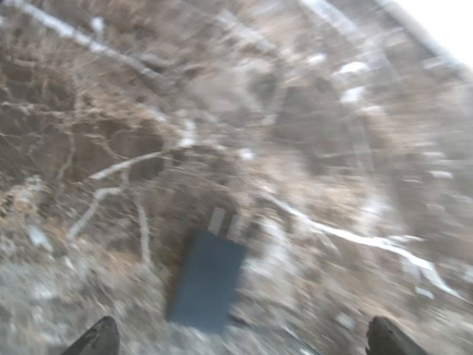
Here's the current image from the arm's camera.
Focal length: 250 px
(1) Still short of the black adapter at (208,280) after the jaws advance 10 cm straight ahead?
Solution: Nope.
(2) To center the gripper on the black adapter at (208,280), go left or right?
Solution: Left.
